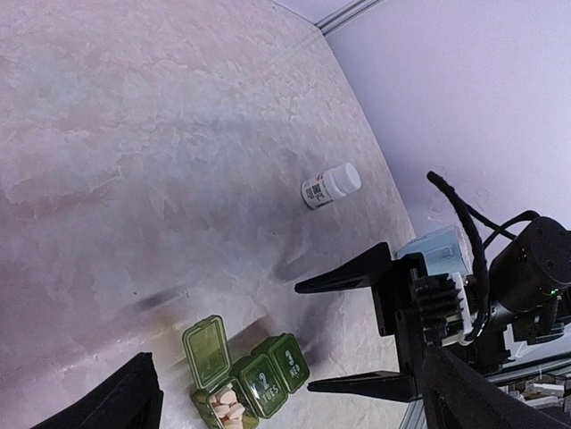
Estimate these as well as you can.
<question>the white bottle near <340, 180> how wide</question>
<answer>Probably around 0.030 m.</answer>
